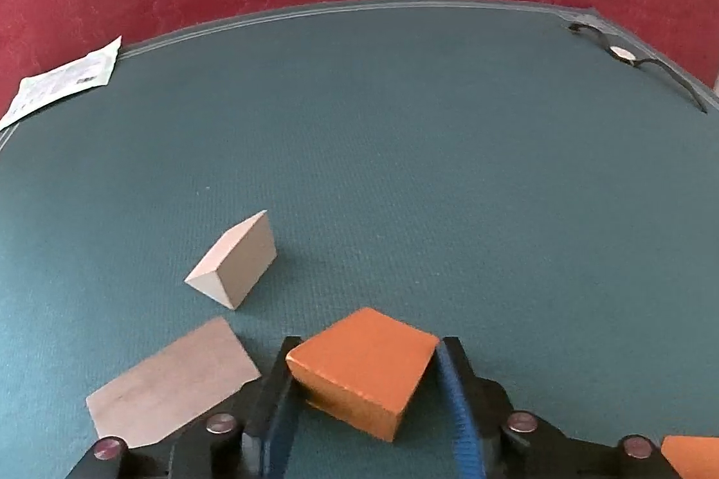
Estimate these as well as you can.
<question>x, y, z in cm of the paper slip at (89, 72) relative to the camera (x right, y up, z backward)?</question>
<answer>(-28.4, 17.0, -29.0)</answer>
